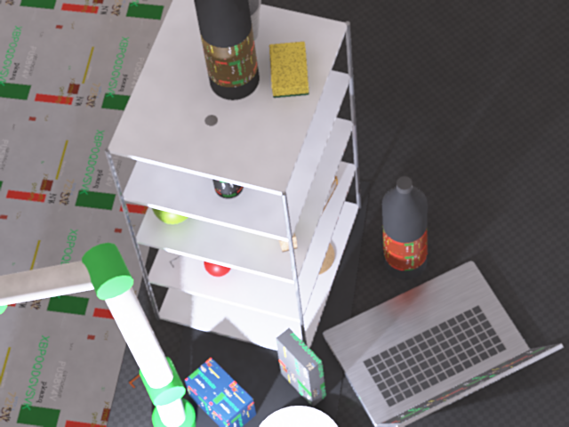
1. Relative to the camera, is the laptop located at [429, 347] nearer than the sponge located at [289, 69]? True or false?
False.
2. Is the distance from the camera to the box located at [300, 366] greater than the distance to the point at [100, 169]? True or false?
False.
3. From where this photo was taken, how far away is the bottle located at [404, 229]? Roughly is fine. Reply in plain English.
Measured from the camera, the bottle located at [404, 229] is 3.3 m away.
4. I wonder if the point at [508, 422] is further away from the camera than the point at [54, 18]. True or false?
False.
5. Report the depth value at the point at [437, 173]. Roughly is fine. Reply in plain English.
The camera's distance to the point at [437, 173] comes out to 3.6 m.
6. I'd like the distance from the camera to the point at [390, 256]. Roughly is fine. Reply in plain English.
The range from the camera to the point at [390, 256] is 3.4 m.
